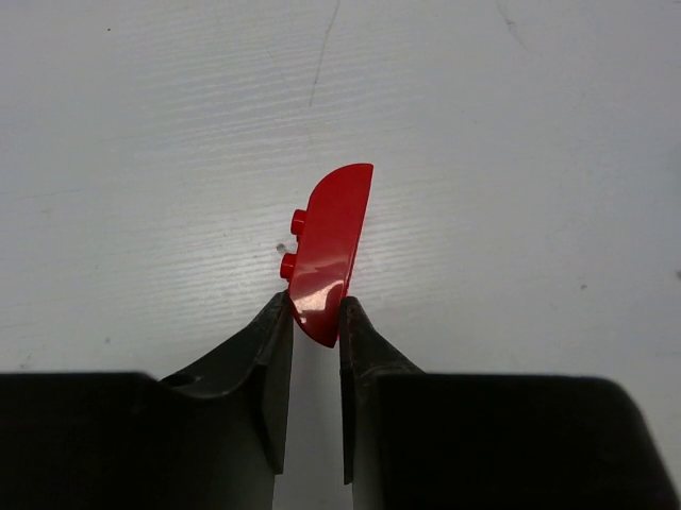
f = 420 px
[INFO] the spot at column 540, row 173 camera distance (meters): 0.214
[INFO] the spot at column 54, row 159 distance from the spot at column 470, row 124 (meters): 0.204
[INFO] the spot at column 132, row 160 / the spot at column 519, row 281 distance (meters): 0.197
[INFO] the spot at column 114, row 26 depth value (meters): 0.204
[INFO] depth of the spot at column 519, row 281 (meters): 0.206
